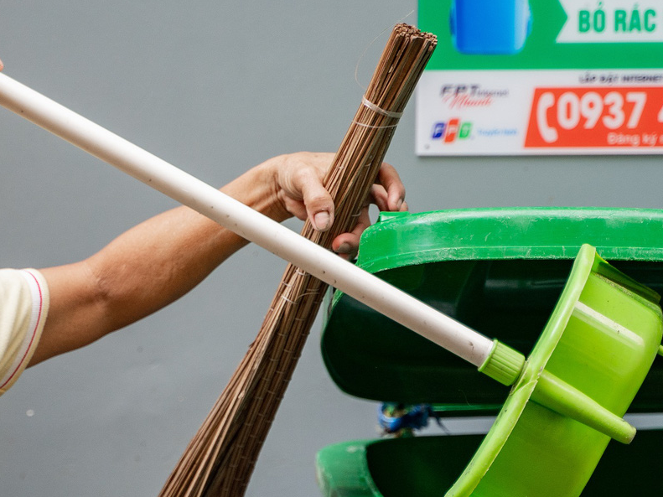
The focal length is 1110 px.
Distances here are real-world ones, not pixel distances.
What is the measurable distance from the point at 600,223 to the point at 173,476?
0.80 metres

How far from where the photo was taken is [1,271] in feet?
5.46

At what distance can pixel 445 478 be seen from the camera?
202 cm

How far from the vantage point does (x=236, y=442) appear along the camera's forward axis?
1691mm

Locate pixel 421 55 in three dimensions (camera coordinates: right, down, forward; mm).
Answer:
(113, -252, 1549)

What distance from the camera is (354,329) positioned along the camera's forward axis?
6.16ft

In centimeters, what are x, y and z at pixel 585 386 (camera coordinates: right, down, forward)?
(26, 15, 122)

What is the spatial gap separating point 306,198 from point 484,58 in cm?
93

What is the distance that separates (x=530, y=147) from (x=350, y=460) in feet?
2.92

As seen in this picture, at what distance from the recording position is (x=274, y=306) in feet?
5.46

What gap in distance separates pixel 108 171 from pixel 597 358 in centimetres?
137

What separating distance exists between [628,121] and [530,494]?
139 centimetres

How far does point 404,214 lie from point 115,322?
22.4 inches

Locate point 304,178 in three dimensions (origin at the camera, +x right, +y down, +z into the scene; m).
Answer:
(-0.04, -0.10, 1.65)

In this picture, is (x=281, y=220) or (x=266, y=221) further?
(x=281, y=220)

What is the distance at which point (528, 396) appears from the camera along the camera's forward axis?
117 centimetres

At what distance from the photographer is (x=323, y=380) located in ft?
7.82

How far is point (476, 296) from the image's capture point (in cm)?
183

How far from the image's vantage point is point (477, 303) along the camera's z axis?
1.86 m
